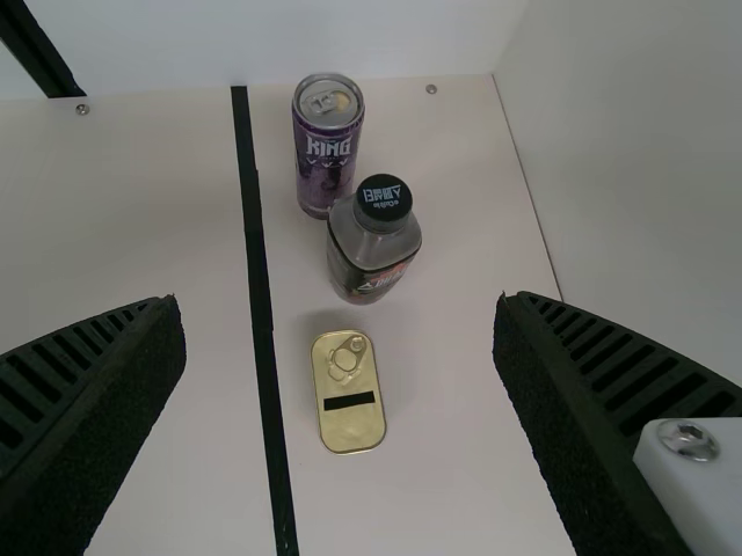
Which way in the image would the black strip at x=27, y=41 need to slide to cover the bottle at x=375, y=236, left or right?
Right.

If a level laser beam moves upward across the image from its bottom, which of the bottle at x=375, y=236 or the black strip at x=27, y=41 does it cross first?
The bottle.

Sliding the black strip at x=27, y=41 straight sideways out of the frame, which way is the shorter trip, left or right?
Left.

